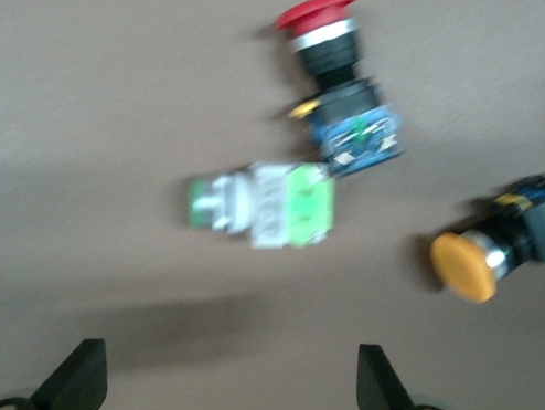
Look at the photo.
What's the depth to the spot at [406, 330]?
Options: 244 mm | 115 mm
244 mm
Is the spot at [535, 180] more remote from the camera than the spot at [50, 225]?
Options: No | Yes
Yes
Distance of the spot at [238, 372] from camera < 500 mm?
Options: Yes | No
Yes
what is distance of the spot at [140, 313] to the camera
Options: 216 mm | 334 mm
216 mm
Estimate the distance from the camera to the spot at [275, 307].
Options: 228 mm | 121 mm
228 mm
